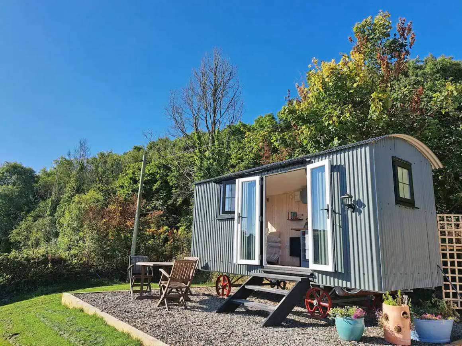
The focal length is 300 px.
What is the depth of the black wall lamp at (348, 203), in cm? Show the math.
Endpoints: (345, 192), (350, 211)
True size ≈ 30.3 cm
Size in the image = √((350 - 345)² + (211 - 192)²) = 20 px
Depth = focal length · true size / size in the image = 300 · 30.3 / 20 = 454.5 cm
